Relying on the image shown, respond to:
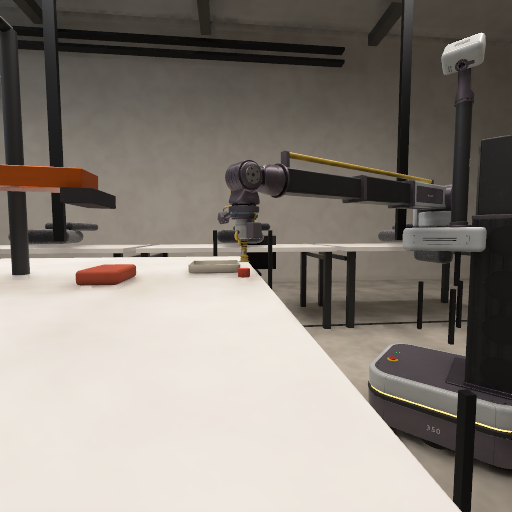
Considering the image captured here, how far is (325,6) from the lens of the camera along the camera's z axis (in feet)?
15.36

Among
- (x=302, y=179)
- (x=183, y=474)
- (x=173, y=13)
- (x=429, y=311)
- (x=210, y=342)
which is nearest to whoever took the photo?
(x=183, y=474)

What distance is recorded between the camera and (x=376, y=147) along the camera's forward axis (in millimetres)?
5443

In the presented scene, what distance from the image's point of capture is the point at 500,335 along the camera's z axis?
3.605ft

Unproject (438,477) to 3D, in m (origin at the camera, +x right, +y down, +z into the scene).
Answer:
(0.638, 0.775, 1.049)

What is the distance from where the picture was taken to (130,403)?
174 mm

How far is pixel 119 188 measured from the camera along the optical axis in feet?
16.53

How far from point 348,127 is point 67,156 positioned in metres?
4.81

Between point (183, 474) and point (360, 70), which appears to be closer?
point (183, 474)

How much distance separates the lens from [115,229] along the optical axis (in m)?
5.08

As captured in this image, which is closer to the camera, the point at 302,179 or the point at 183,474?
the point at 183,474

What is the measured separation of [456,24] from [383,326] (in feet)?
18.33

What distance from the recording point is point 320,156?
5.35 m

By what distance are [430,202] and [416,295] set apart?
3.48 m

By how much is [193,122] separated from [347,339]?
14.278ft

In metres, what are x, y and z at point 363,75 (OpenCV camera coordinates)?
(1.909, -3.206, 5.328)

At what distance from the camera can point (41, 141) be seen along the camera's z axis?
4.87m

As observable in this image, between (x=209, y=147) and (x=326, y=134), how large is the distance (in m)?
2.08

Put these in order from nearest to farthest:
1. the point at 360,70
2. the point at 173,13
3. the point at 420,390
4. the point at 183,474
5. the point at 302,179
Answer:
the point at 183,474
the point at 302,179
the point at 420,390
the point at 173,13
the point at 360,70

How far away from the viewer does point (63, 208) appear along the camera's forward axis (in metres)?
2.31

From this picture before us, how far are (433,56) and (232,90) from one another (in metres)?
3.71

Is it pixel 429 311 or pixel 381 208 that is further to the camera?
pixel 381 208

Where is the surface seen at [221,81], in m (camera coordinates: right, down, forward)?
(-0.585, -2.959, 5.087)
